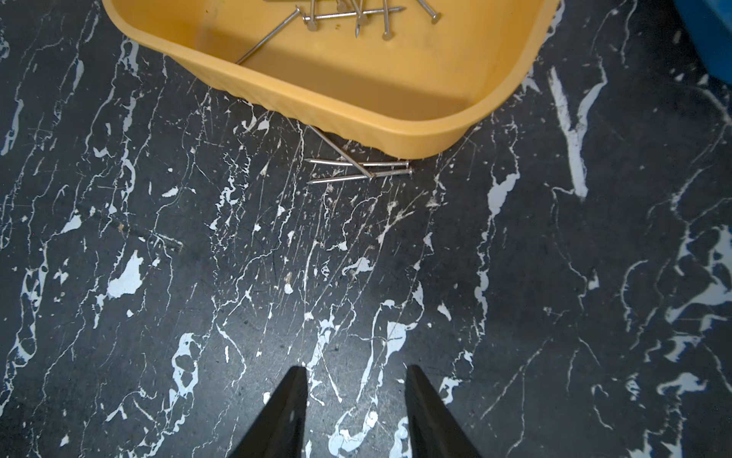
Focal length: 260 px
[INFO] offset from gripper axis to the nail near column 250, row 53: Left by 8.4 centimeters, up by 11.4 centimeters
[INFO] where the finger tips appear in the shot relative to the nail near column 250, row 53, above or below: Below
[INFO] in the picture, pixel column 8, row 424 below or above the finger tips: Below
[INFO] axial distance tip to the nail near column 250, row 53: 17.3 centimeters
